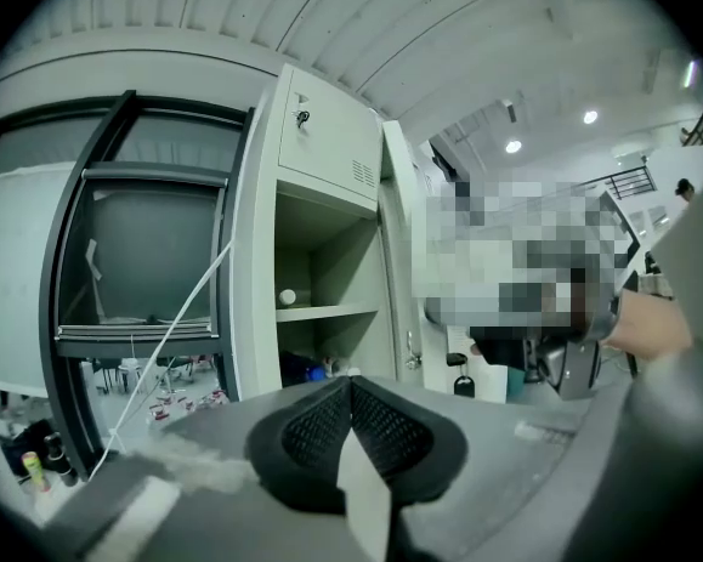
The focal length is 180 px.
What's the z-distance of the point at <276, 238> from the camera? 0.535m
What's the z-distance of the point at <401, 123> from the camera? 1.468m
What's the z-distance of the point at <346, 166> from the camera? 0.374m
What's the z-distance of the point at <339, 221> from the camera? 0.461m
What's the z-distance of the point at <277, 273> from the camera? 0.625m
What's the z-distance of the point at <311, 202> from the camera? 0.335m
